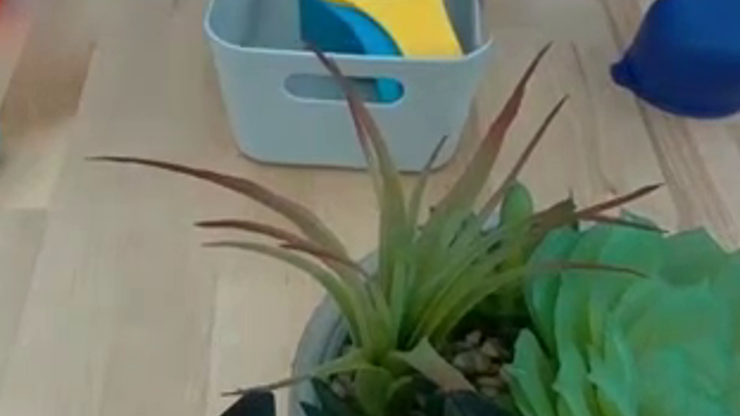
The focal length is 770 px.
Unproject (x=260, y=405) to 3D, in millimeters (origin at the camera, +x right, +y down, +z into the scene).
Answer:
(-14, 25, 96)

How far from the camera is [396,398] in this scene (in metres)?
0.177

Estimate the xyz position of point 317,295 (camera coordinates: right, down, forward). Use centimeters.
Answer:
(-2.6, 4.3, 37.3)

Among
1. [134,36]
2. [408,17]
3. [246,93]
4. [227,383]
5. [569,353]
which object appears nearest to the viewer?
[569,353]

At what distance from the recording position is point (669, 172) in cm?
44.5

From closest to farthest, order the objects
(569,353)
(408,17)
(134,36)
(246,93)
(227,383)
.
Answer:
(569,353)
(227,383)
(246,93)
(408,17)
(134,36)

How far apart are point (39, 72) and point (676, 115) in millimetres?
386

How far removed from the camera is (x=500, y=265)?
0.604ft

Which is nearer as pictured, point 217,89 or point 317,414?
point 317,414

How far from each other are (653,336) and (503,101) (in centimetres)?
31.4

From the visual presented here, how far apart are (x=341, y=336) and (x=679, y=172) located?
12.20 inches

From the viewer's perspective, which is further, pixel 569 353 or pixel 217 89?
pixel 217 89

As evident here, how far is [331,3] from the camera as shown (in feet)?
1.407

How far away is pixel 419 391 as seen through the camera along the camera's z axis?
17.6 cm

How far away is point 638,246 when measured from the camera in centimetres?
19.4

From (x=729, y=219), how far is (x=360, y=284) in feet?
1.017

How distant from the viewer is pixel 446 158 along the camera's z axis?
424 millimetres

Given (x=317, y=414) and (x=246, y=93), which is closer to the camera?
(x=317, y=414)

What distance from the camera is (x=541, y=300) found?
18.0 centimetres

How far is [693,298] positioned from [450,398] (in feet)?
0.325

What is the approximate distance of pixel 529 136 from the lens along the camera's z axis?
45.8 cm

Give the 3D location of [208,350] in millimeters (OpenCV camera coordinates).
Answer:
(-75, 66, 347)

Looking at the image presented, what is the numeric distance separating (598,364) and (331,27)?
0.315 m
